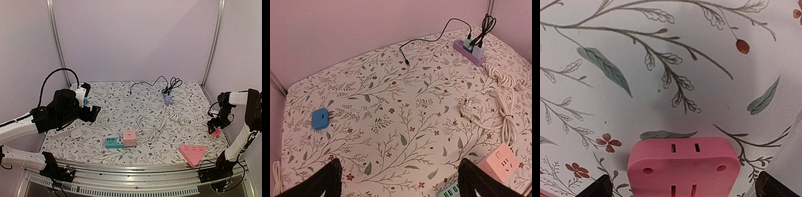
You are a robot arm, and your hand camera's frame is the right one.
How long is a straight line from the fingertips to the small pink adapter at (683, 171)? 17 mm.
